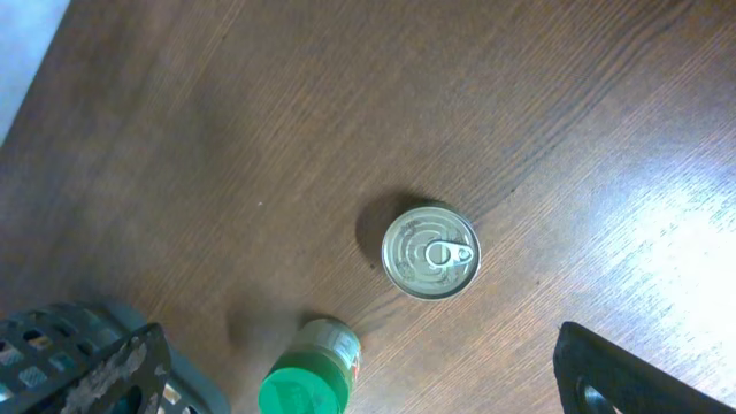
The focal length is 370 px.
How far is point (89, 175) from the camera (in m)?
0.38
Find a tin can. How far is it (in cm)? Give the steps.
Pixel: (430, 248)
Opposite edges: (397, 218), (466, 286)
Apparent size = sqrt((466 - 397)**2 + (286 - 218)**2) = 97 px
Actual size ~ 7.5 cm
Depth = focal length * actual size / apparent size = 370 * 7.5 / 97 = 28.6 cm
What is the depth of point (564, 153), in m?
0.29
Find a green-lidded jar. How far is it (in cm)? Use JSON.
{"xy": [307, 384], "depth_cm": 27.4}
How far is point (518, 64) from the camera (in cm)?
28.5
